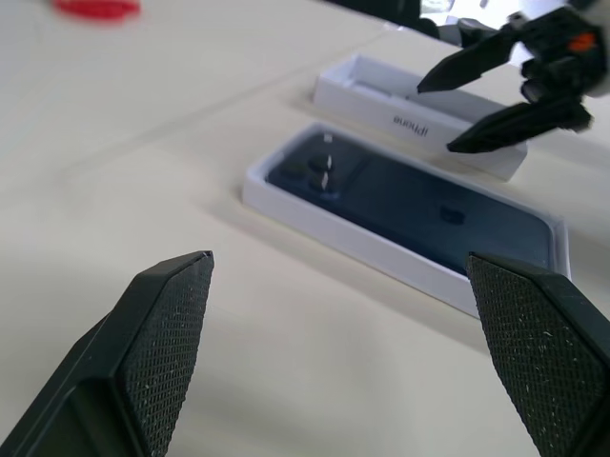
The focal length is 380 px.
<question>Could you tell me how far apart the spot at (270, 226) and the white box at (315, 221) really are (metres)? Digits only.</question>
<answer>0.026</answer>
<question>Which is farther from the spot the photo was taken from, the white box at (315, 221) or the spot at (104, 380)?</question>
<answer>white box at (315, 221)</answer>
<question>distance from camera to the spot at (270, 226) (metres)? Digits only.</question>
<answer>0.207</answer>
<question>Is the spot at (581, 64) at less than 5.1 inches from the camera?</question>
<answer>Nope</answer>
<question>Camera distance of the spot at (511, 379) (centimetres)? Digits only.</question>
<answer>8.0</answer>
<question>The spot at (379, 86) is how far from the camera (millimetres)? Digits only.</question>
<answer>380</answer>
